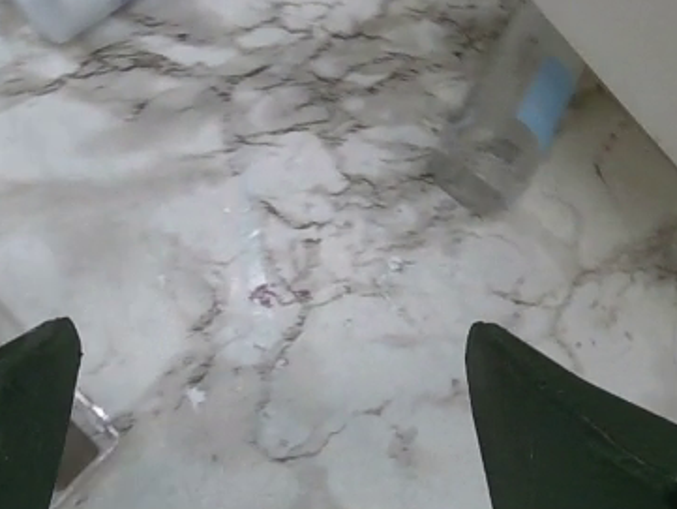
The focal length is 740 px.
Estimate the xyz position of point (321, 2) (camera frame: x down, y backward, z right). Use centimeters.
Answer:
(-11.2, -32.5, -0.8)

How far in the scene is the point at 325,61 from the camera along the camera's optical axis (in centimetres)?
32.0

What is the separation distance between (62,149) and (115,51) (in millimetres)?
45

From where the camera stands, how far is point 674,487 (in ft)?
0.230

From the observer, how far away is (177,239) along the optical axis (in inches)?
10.78

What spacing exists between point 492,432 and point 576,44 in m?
0.192

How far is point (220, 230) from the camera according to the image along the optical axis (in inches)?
11.10

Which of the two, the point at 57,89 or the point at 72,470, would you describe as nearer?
the point at 72,470

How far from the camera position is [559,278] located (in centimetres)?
35.1

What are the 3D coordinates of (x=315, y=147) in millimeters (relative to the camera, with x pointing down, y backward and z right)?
(-45, -308, -10)

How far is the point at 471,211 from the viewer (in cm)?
33.5

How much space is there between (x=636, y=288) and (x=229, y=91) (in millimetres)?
223

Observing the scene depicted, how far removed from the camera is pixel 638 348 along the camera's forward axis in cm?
36.4

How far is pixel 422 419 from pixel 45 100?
192 millimetres

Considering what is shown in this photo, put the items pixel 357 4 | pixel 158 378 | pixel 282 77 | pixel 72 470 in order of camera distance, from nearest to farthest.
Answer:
pixel 72 470 < pixel 158 378 < pixel 282 77 < pixel 357 4

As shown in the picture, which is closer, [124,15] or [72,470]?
[72,470]

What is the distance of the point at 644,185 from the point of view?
15.37 inches

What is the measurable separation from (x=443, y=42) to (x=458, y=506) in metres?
0.209

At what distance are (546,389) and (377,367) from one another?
0.638 ft

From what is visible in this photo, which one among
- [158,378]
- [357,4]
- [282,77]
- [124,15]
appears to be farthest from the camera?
[357,4]

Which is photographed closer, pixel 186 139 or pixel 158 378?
pixel 158 378

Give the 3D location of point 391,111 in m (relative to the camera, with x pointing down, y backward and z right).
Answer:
(-0.064, -0.329, 0.023)

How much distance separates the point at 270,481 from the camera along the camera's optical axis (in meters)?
0.270
